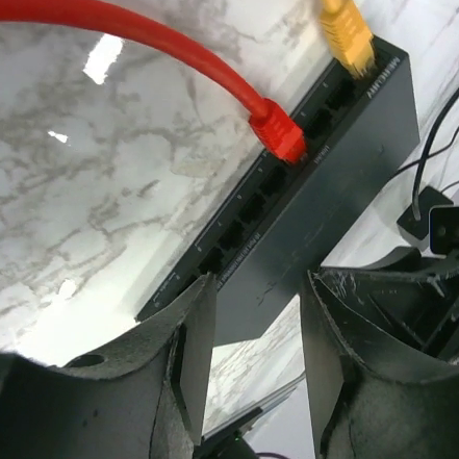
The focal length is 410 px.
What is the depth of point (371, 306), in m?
0.257
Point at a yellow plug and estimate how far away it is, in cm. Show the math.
Pixel: (348, 35)
Edge pixels: (324, 37), (361, 16)
Span in the image = sqrt((361 - 324)^2 + (37 - 16)^2) = 43 px
Real span: about 1.4 cm
Depth = focal length * real span / span in the image = 410 * 1.4 / 43 = 13.3 cm
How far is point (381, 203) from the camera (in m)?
0.379
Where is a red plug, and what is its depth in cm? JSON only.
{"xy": [277, 137], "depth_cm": 14.7}
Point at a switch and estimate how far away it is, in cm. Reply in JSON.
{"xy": [275, 264], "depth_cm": 20.3}
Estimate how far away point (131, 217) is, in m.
0.142
